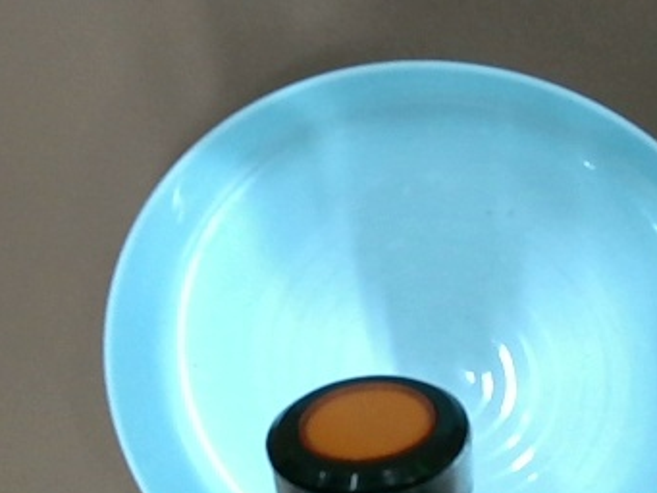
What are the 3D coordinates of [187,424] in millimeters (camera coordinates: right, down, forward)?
(-42, 54, 231)

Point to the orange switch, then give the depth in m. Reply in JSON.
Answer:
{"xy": [367, 438], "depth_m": 0.124}

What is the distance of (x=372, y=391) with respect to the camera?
5.36 inches

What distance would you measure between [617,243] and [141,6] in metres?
0.141

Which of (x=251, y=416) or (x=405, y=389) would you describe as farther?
(x=251, y=416)

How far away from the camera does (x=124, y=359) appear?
0.730 ft

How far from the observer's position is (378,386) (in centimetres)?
13.8

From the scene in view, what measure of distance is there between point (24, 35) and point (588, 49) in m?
0.153

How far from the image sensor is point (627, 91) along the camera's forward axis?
18.2 cm

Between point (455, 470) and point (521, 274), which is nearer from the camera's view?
point (455, 470)

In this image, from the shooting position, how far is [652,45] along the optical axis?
0.584 ft

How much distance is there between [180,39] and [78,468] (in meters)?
0.147

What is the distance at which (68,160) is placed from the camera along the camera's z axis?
0.751ft

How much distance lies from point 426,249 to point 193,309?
0.230 ft

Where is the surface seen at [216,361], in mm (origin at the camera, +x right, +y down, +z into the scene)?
(-32, 34, 225)

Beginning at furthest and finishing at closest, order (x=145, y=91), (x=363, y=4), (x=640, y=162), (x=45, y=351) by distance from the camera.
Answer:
(x=45, y=351) → (x=145, y=91) → (x=363, y=4) → (x=640, y=162)

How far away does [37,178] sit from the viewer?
0.765ft

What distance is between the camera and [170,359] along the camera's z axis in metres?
0.226
